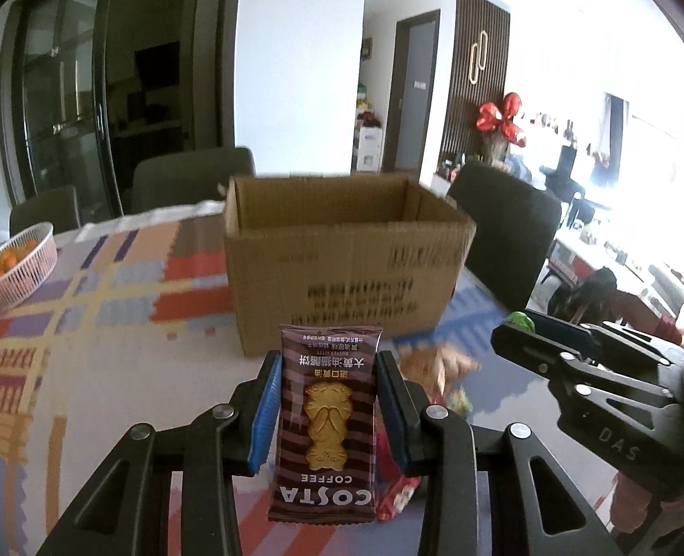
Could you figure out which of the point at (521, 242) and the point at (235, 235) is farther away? the point at (521, 242)
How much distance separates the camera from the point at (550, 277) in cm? 181.4 cm
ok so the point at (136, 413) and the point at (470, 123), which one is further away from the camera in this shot the point at (470, 123)
